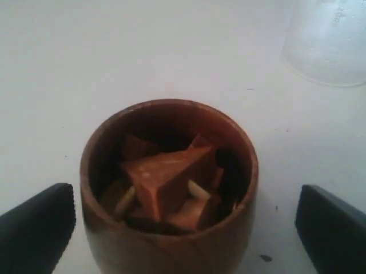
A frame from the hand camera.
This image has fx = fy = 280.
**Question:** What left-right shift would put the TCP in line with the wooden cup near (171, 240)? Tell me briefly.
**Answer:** About 0.5 centimetres to the left.

